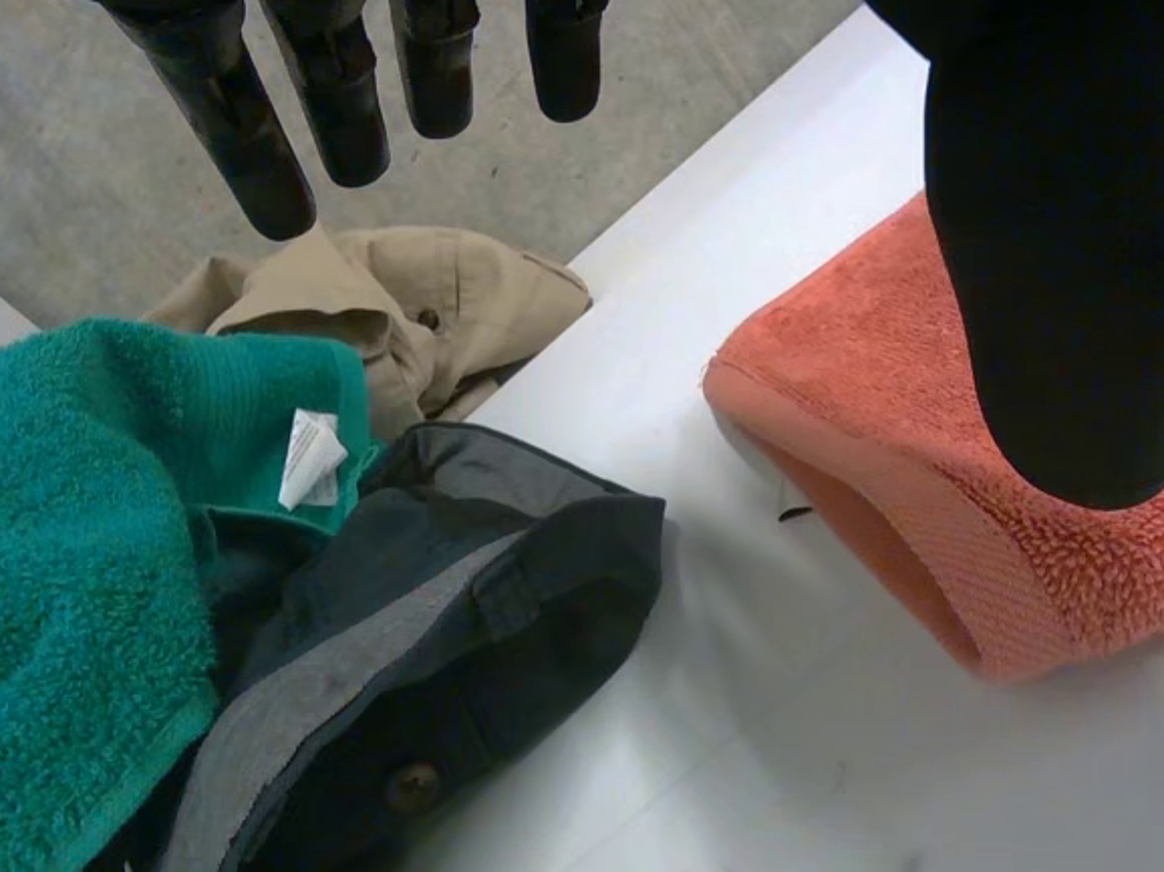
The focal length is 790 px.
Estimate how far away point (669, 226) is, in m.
0.56
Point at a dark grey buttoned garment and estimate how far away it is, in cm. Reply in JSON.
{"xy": [429, 611], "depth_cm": 18.5}
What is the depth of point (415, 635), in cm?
17.9
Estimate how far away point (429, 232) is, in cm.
54.9
